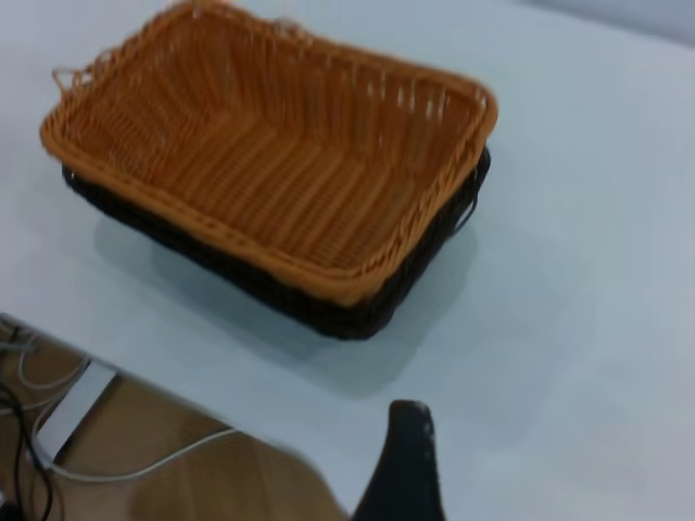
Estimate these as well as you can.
Query: what is distance of the spot at (150, 231) to the camera
Result: 47.6 centimeters.
Query: From where the camera is, is the black basket near (358, 315) the more distant one compared to the brown basket near (273, 152)? (yes/no)
Result: No.
Query: I'm trying to figure out if the spot at (539, 481) or the spot at (673, 93) is closer to the camera. Which?
Result: The spot at (539, 481).
Query: Which one is more in the foreground, the spot at (560, 141) or the spot at (216, 375)?
Result: The spot at (216, 375).
Query: Please verify whether the lens is less than 80 centimeters from the spot at (159, 348). (yes/no)
Result: Yes.
Query: How distant is the black basket near (358, 315) from the brown basket near (273, 152)?
Result: 21.5 centimeters.
Query: What is the depth value of the spot at (602, 162)?
Result: 62.6 centimeters.
Query: What's the straight distance from the spot at (216, 375) over to the spot at (159, 348)?
Result: 5.4 centimeters.
